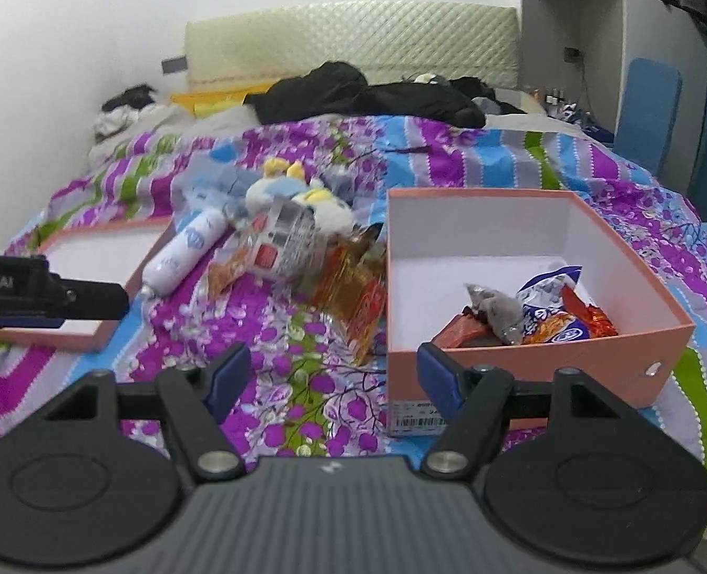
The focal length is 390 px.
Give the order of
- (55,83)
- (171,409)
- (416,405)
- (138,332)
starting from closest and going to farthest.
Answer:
1. (171,409)
2. (416,405)
3. (138,332)
4. (55,83)

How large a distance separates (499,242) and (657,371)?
0.349m

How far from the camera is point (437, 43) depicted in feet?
5.616

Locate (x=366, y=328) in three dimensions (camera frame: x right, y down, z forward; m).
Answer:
(0.015, 0.047, 0.438)

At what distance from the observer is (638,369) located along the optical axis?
0.963ft

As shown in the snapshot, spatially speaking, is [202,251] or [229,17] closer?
[202,251]

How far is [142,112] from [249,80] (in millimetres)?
614

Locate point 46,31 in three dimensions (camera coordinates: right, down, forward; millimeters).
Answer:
(-1419, -1157, 1077)

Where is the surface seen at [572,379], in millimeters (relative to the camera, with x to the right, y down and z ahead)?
(53, 23, 82)

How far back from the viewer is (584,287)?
0.521 metres

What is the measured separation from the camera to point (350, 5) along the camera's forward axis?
162.8cm

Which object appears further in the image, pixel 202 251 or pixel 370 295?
pixel 202 251

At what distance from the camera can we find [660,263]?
547mm

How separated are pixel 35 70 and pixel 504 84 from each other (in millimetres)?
2366

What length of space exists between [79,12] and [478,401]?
235.7 centimetres

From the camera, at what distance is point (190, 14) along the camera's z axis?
5.469 feet

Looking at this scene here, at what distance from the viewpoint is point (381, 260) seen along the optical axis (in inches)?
18.85

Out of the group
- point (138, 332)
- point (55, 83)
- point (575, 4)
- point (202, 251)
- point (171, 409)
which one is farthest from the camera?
point (575, 4)

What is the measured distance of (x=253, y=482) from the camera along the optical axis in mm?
54

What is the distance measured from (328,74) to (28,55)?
138.2 cm

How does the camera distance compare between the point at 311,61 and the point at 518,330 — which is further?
the point at 311,61

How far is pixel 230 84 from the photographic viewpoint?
1.846m

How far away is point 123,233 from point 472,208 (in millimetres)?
683
